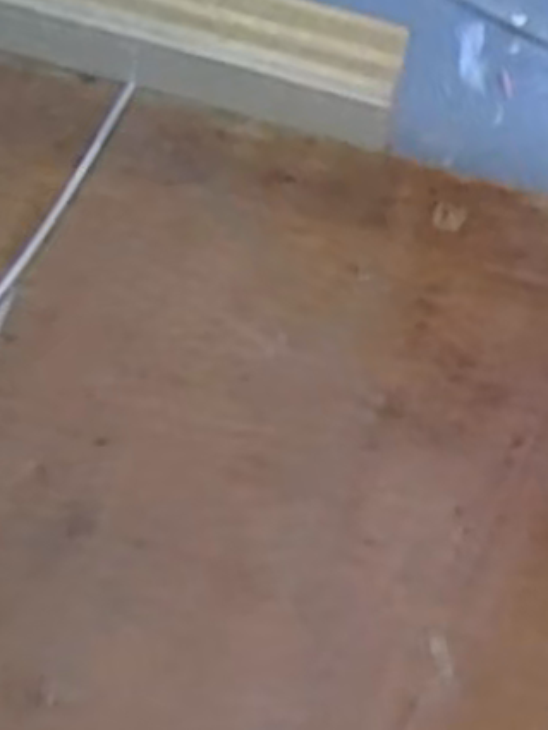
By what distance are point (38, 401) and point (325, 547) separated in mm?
80

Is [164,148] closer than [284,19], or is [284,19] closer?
[284,19]

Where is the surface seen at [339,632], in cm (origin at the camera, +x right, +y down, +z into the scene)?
(1.6, 6.3, 29.3)

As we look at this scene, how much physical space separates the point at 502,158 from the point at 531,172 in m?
0.030

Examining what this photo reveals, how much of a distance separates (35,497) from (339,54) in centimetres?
12.9

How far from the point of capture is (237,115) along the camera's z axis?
328 millimetres

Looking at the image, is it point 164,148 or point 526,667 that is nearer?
point 526,667

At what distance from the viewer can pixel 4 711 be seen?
29.0 cm

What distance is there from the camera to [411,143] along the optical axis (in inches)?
45.17

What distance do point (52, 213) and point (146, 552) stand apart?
91 millimetres

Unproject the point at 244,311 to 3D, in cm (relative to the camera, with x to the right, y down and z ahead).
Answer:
(-0.7, -1.4, 31.4)

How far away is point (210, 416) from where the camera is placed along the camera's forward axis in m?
0.307

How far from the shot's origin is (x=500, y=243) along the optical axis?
316 mm

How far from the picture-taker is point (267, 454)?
11.99 inches

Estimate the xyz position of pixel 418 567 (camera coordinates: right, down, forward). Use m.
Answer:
(0.035, 0.049, 0.297)

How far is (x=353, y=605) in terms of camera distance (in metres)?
0.295

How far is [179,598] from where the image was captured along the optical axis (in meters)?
0.295

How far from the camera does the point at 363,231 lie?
12.58 inches

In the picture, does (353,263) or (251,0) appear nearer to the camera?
(251,0)

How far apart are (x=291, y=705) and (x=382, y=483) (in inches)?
2.22
